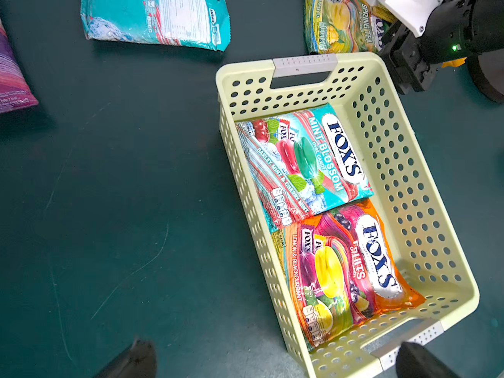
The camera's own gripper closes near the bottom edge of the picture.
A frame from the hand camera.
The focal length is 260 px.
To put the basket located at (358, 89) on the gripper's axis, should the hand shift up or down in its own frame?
up
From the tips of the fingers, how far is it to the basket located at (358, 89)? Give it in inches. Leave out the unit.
13.6
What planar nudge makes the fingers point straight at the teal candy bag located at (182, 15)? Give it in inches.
4.6 left, 5.7 up
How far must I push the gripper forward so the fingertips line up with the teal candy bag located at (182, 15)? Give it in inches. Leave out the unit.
12.7
